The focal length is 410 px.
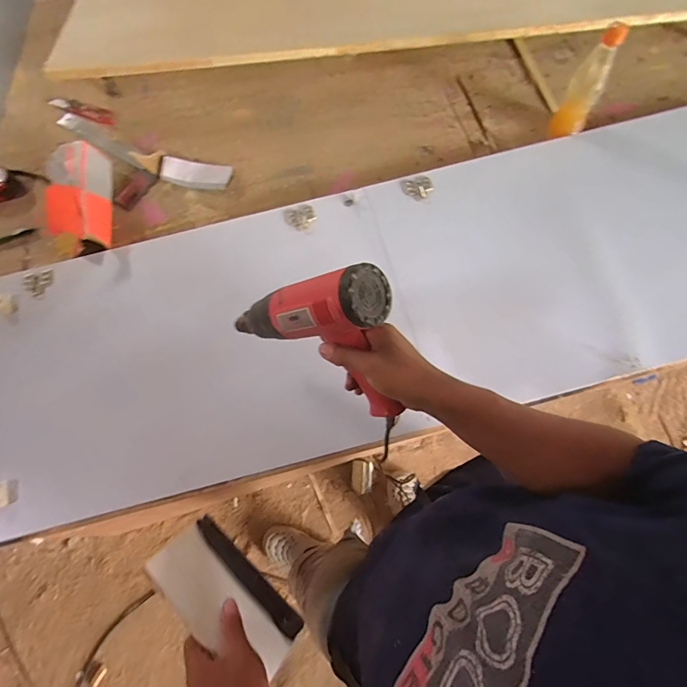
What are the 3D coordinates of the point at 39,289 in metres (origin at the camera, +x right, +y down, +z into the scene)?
(-0.562, -0.100, 0.751)

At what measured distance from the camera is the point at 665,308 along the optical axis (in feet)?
3.336

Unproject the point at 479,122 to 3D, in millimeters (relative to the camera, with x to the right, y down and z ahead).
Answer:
(289, -470, 861)

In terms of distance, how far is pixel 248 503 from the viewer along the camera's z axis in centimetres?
145.1

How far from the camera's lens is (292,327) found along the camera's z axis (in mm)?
485

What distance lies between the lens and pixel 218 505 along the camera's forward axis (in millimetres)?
1432

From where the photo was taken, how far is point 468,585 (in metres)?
0.320

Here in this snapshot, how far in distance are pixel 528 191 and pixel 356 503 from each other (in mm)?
1118

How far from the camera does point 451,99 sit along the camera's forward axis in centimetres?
88.4

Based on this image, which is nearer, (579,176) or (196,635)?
(196,635)

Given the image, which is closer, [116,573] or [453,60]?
[453,60]

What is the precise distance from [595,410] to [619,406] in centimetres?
8.3

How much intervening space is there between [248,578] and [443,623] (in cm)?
36.1

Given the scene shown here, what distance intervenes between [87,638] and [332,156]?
1.691 m

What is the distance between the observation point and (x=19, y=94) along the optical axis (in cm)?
94.3

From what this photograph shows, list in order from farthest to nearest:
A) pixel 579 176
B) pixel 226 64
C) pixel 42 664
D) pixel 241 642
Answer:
1. pixel 42 664
2. pixel 226 64
3. pixel 579 176
4. pixel 241 642

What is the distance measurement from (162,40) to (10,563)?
174.7 centimetres

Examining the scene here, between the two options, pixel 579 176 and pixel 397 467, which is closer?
pixel 579 176

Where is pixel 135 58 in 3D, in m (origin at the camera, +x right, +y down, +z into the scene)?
(-0.544, -0.745, 1.060)

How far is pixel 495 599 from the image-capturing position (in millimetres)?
288

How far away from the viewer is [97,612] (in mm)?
1367

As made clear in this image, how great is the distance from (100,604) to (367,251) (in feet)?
4.912

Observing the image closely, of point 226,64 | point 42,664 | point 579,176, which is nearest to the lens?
point 579,176
